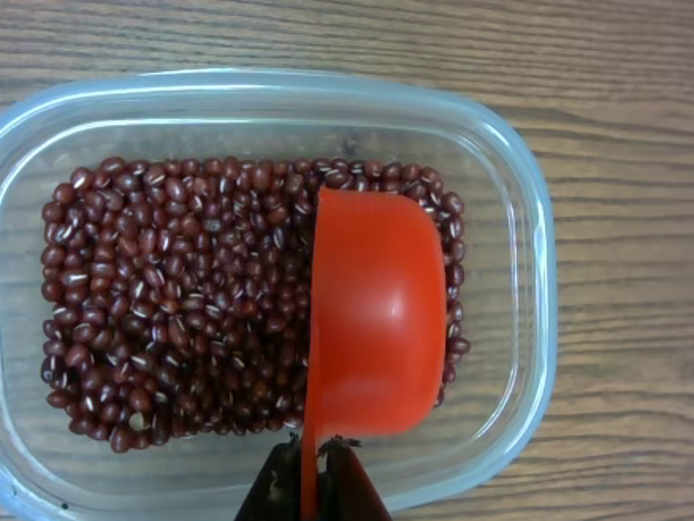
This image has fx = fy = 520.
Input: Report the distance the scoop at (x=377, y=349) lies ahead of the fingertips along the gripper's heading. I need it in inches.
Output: 0.9
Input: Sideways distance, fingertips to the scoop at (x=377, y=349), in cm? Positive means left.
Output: -1.1
